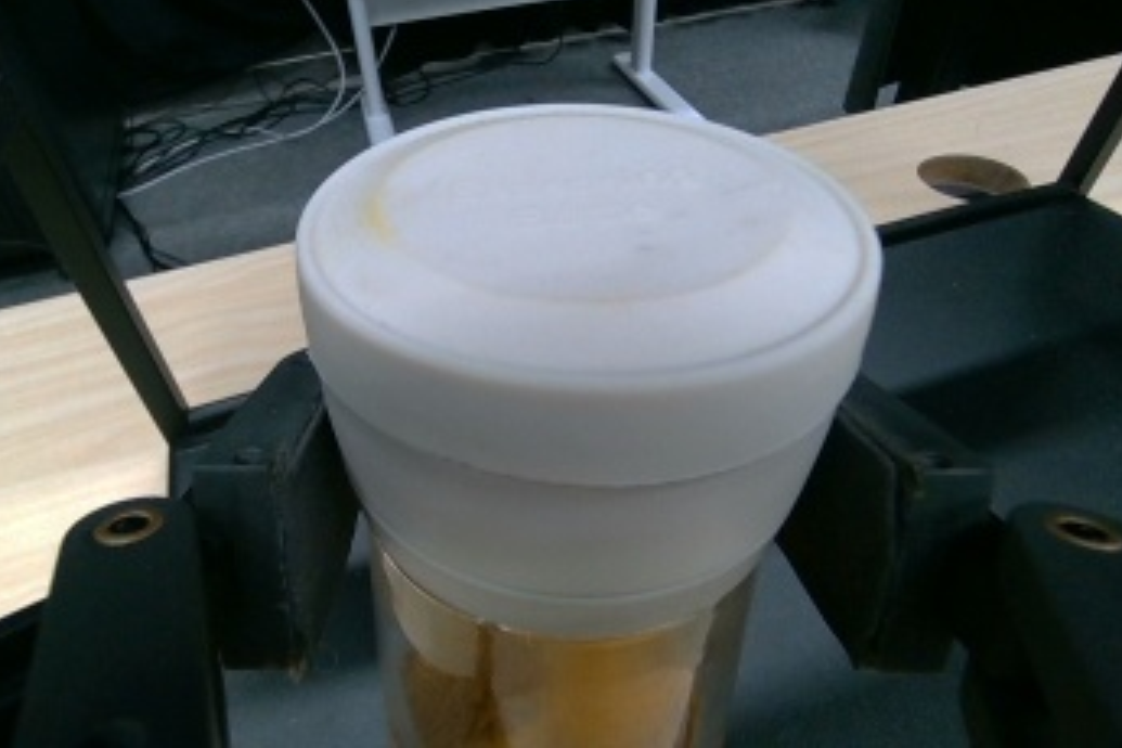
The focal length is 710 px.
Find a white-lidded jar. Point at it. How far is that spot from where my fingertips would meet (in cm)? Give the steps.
Where the fingertips would meet: at (558, 405), depth ≈ 11.4 cm
White-lidded jar: at (590, 268), depth ≈ 6.6 cm
Ahead = object depth − fingertip depth = 6.6 − 11.4 = -4.8 cm
Right of the fingertips ≈ -0.1 cm
Down from the fingertips ≈ -1.6 cm
Total distance = √(ahead² + right² + down²) = √((-4.8)² + (-0.1)² + (-1.6)²) = 5.1 cm
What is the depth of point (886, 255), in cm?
30.0
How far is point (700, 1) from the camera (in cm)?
225.4
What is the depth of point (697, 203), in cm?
7.5
